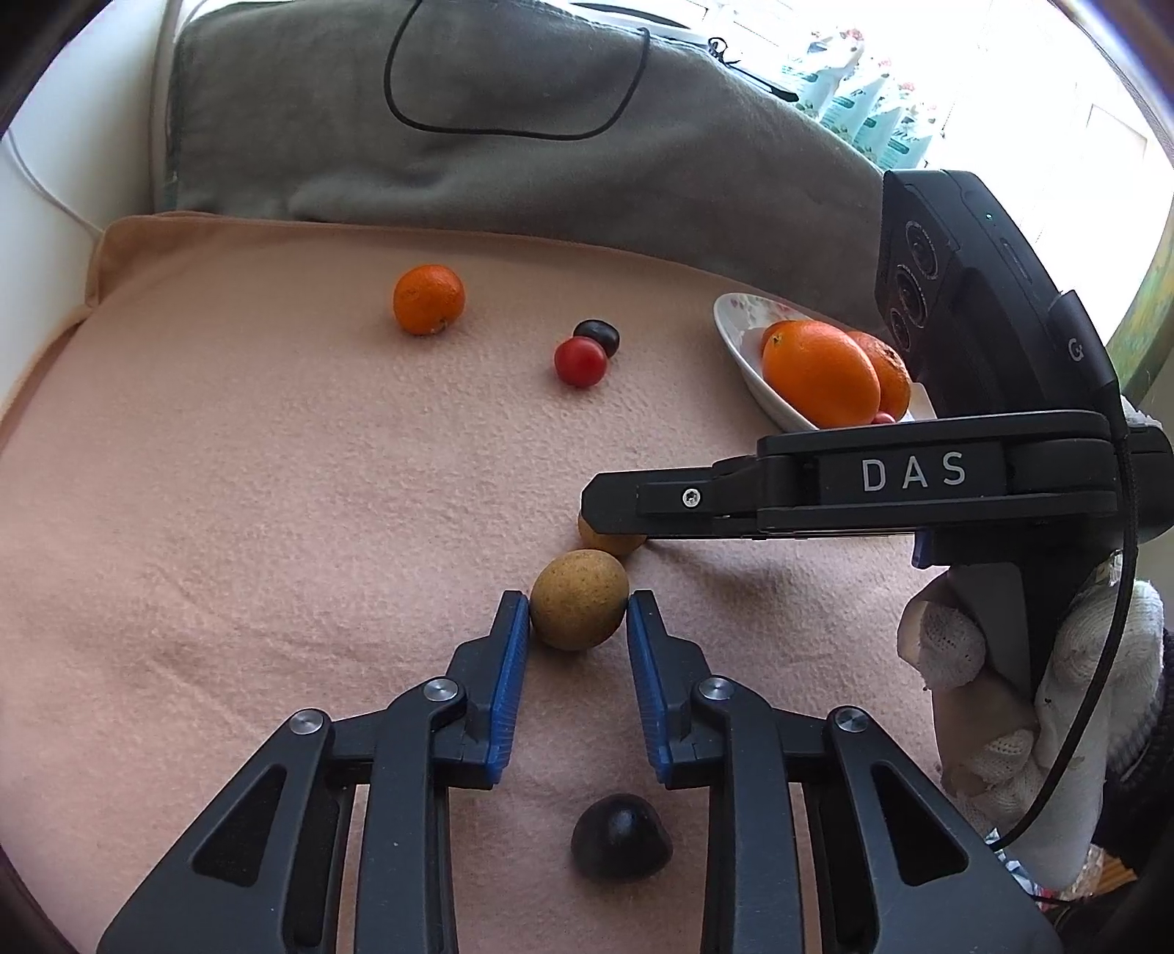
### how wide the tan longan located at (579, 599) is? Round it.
Probably around 3 cm.

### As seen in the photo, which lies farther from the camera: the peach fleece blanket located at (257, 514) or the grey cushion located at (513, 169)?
The grey cushion is further away.

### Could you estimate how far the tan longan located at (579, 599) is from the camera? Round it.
Around 12 cm.

